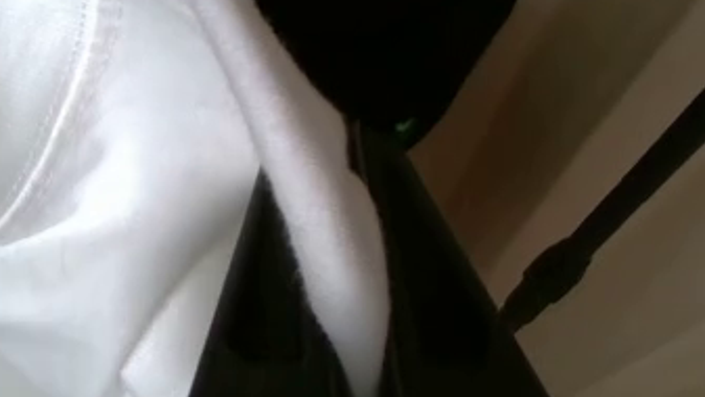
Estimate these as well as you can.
- the surface at (x=542, y=76) camera distance (cm): 74.1
- camera depth of the surface at (x=674, y=235) (cm): 77.6
- depth of the surface at (x=561, y=358) (cm): 103.6
- nearer item, the surface at (x=624, y=130) vs the surface at (x=465, y=124): surface at (x=624, y=130)
- the surface at (x=446, y=107) distance from lens (cm): 85.2
- depth of the surface at (x=586, y=159) (cm): 78.1
